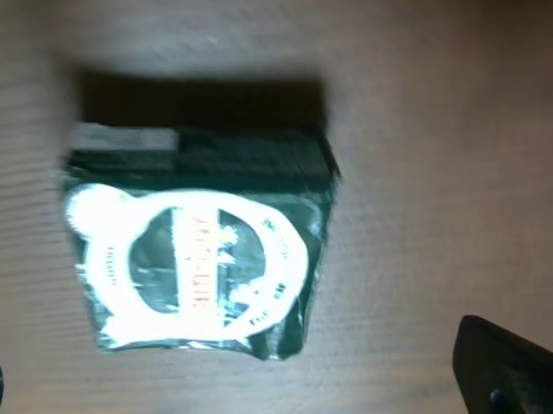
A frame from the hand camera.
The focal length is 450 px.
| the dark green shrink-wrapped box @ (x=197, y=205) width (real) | 5.9 centimeters. |
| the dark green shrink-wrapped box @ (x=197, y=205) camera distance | 9.8 centimeters. |
